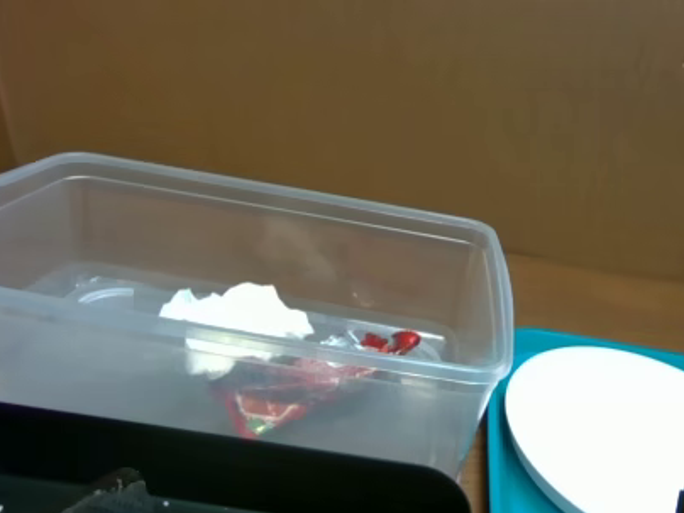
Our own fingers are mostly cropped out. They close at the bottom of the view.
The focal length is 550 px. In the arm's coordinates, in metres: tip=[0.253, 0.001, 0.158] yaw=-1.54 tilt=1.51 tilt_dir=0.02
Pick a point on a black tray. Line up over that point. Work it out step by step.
Black tray: at (270, 508)
Where the gripper would land: below the picture
Offset right in the picture ≈ -0.046 m
Offset up in the picture ≈ 0.123 m
Picture right, in the arm's axes = (cos(yaw), sin(yaw)) = (cos(-1.54), sin(-1.54)) = (0.031, -1.000)
Picture up, in the arm's axes = (-sin(yaw), cos(yaw)) = (1.000, 0.031)
Move = offset right × picture right + offset up × picture up = -0.046 × (0.031, -1.000) + 0.123 × (1.000, 0.031) = (0.122, 0.050) m
New position = tip + move = (0.253, 0.001) + (0.122, 0.050) = (0.375, 0.051) m
Distance to move = √(0.122² + 0.050²) = 0.132 m
Lined up before moving (within 0.02 m)? 0.132 ≥ 0.02, so no
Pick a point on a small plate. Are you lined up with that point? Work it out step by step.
Small plate: at (627, 429)
Where the gripper would land: below the picture
Offset right in the picture ≈ 0.174 m
Offset up in the picture ≈ 0.218 m
Picture right, in the arm's axes = (cos(yaw), sin(yaw)) = (cos(-1.54), sin(-1.54)) = (0.031, -1.000)
Picture up, in the arm's axes = (-sin(yaw), cos(yaw)) = (1.000, 0.031)
Move = offset right × picture right + offset up × picture up = 0.174 × (0.031, -1.000) + 0.218 × (1.000, 0.031) = (0.223, -0.167) m
New position = tip + move = (0.253, 0.001) + (0.223, -0.167) = (0.476, -0.166) m
Distance to move = √(0.223² + (-0.167)²) = 0.279 m
Lined up (within 0.02 m)? 0.279 ≥ 0.02, so no
